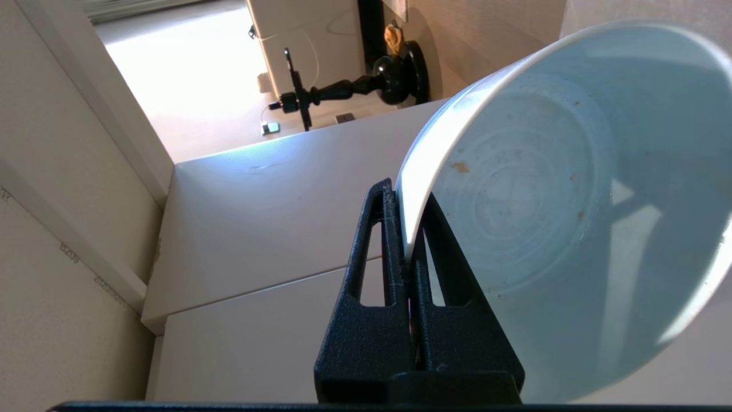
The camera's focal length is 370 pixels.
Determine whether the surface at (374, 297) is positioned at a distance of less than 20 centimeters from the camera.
no
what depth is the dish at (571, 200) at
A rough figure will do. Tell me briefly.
Close to 18 centimeters.
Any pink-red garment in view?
no
